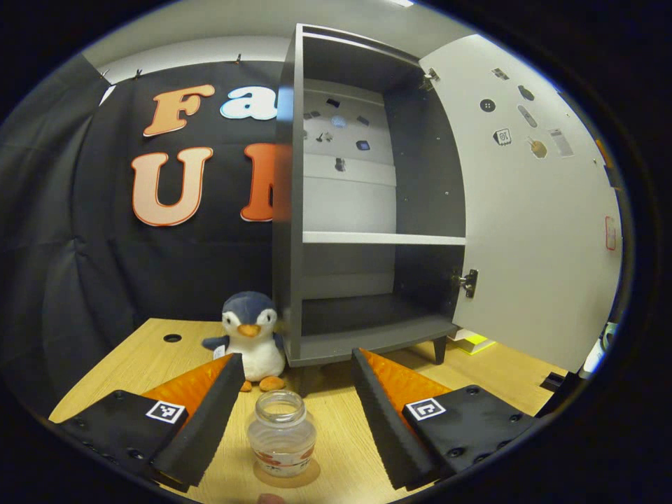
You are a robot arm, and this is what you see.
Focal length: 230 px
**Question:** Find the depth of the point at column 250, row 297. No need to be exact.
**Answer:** around 14 in

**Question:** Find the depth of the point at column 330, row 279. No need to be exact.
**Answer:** around 23 in

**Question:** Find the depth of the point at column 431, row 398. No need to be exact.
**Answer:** around 3 in

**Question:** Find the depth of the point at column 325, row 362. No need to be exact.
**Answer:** around 12 in

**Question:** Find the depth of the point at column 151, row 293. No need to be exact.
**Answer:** around 22 in

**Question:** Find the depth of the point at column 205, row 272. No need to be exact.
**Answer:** around 25 in

